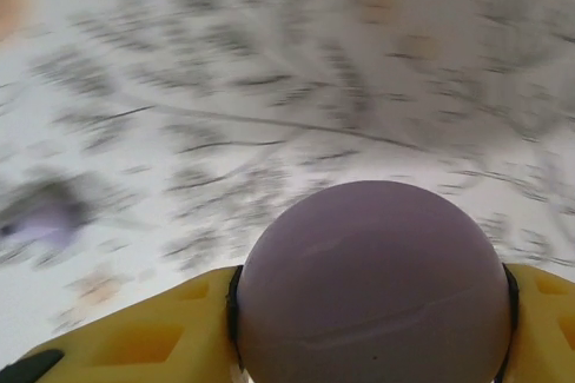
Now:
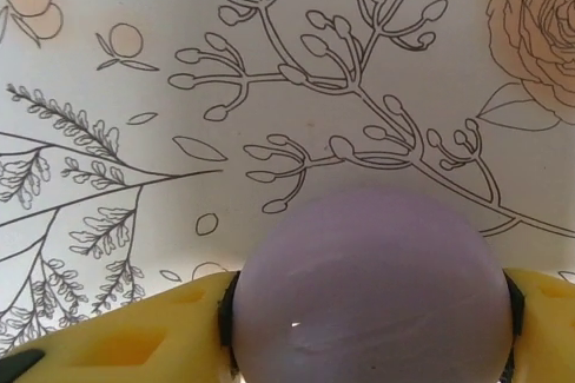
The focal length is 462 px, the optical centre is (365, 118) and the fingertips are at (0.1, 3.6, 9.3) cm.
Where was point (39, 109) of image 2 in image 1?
[335, 60]
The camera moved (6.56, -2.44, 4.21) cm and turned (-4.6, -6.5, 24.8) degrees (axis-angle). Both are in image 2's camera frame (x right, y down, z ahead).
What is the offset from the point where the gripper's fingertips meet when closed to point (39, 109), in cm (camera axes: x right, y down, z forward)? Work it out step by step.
In image 1: (335, 60)
Lens distortion: small
Corrected for the turn = (335, 60) rotated by (4.6, 6.5, -24.8) degrees = (356, 30)
Shift in x = 356 - 39 = 317 px
Pixels from centre = 356 - 365 = -9 px
Depth = (focal length · move right - pixels from centre · move ahead) / shift = (462 · 6.56 - (-9) · 4.21) / 317 = (3030.72 - (-37.89)) / 317 = 3068.61 / 317 = 9.7 cm
Right of the camera = (x - centre x) · depth / focal length = (39 - 365) · 9.7 / 462 = -6.8 cm
Down from the camera = (y - centre y) · depth / focal length = (109 - 118) · 9.7 / 462 = -0.2 cm
Offset = (right, down, depth) - fingertips = (-6.8, -0.2, 9.7) - (0.1, 3.6, 9.3) = (-6.9, -3.8, 0.4) cm
Is that point where the fingertips would close? no
